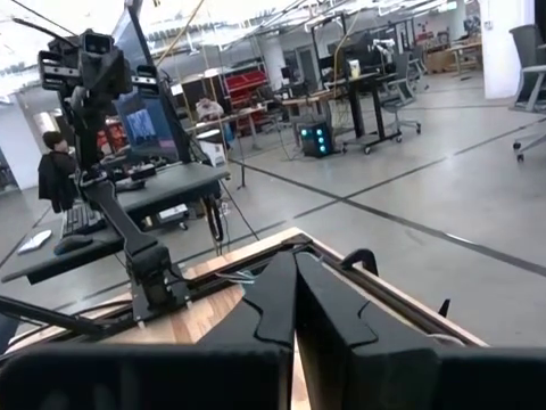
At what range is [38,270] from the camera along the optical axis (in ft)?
3.552

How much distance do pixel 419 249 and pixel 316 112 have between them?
363.1 cm

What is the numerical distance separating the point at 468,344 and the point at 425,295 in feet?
5.458

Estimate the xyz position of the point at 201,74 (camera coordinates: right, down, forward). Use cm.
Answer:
(-103.4, -188.9, 532.7)

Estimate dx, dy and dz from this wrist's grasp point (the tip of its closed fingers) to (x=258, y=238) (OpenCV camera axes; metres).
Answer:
(-0.134, 0.275, 3.131)

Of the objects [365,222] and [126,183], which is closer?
[126,183]

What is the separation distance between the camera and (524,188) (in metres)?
2.951

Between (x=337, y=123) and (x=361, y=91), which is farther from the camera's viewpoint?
(x=337, y=123)

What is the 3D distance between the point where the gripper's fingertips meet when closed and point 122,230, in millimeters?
762

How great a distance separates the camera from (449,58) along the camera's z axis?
5.781m

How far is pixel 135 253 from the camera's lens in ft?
2.457

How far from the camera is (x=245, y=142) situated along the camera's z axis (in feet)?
21.710

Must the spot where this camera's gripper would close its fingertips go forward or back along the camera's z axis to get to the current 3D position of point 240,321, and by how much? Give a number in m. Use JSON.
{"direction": "back", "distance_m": 0.045}

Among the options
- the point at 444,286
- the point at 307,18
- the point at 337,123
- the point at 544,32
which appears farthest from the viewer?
the point at 337,123

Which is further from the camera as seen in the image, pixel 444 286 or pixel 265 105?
pixel 265 105

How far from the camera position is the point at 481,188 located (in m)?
3.136

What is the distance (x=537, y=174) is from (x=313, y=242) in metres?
3.094

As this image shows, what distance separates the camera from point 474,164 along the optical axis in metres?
3.701

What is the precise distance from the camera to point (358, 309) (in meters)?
0.070

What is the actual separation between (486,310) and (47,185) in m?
3.742

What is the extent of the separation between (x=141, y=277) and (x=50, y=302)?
260.2cm

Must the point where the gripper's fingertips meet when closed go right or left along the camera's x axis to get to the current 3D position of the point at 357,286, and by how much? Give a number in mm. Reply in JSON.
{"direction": "right", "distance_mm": 158}

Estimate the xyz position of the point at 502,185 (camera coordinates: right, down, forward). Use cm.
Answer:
(190.7, -16.6, 311.5)

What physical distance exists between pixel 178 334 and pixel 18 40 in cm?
536.0

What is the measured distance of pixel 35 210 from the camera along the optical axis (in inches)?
188.30

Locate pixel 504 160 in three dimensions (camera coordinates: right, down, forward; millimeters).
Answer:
(2235, -434, 3616)

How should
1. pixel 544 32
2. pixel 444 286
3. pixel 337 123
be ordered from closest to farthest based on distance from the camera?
pixel 444 286, pixel 544 32, pixel 337 123
